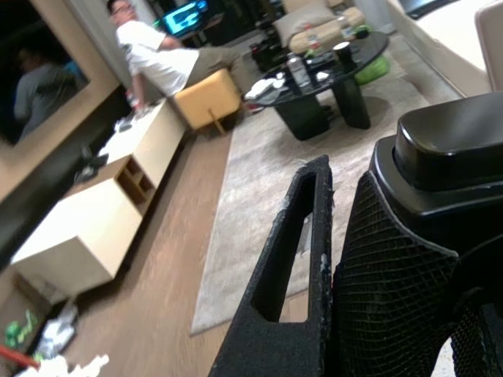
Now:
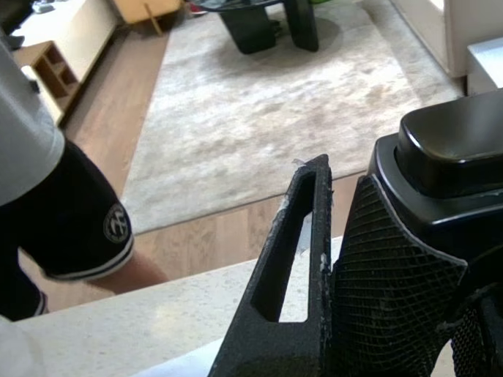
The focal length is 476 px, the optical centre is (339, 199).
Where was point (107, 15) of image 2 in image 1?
[177, 124]
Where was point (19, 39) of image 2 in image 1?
[104, 157]
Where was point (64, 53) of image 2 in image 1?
[141, 164]
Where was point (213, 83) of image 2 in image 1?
[275, 171]
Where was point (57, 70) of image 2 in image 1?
[136, 180]
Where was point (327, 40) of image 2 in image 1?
[378, 116]
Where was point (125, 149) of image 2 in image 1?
[199, 244]
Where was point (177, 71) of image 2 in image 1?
[241, 165]
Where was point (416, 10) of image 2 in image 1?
[459, 75]
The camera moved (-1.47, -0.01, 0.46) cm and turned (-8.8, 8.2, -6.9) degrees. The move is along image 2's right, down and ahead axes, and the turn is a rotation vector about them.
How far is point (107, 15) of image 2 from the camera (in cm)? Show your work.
Match in image 1: (177, 124)
Lens distortion: small
With the camera's turn undone = (177, 124) rotated by (8.8, -8.2, 6.9) degrees = (104, 14)
Parallax in x = 104 − 107 = -3 px, too small to triangulate
Depth ≈ 330.3 cm
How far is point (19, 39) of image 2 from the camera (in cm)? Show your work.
Match in image 1: (104, 157)
Lens distortion: small
With the camera's turn undone = (104, 157) rotated by (8.8, -8.2, 6.9) degrees = (15, 38)
Parallax in x = 15 − 19 = -4 px, too small to triangulate
Depth ≈ 270.7 cm
